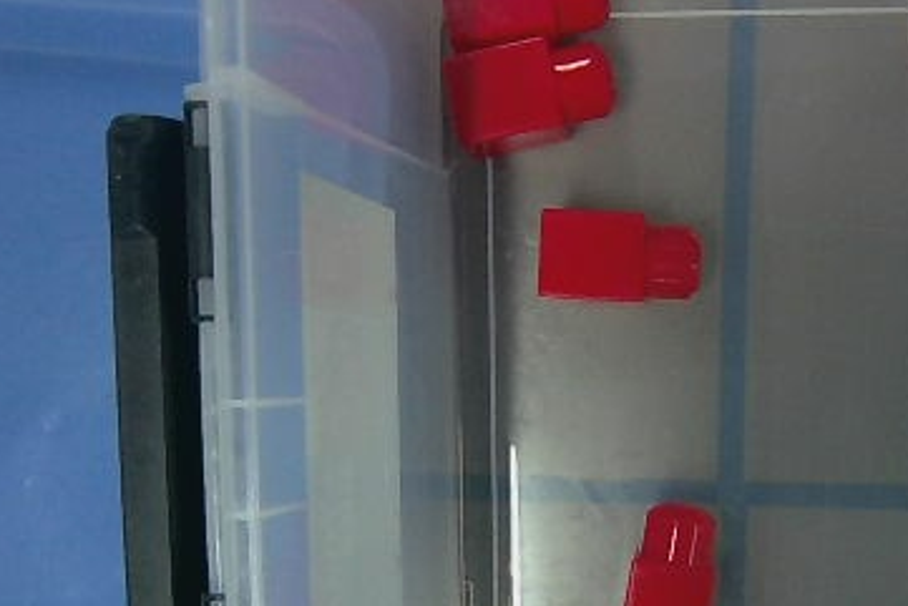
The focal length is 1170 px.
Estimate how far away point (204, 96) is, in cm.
28.1
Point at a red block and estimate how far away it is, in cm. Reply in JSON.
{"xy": [672, 569], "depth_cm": 41.4}
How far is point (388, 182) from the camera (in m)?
0.37
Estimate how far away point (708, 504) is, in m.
0.45
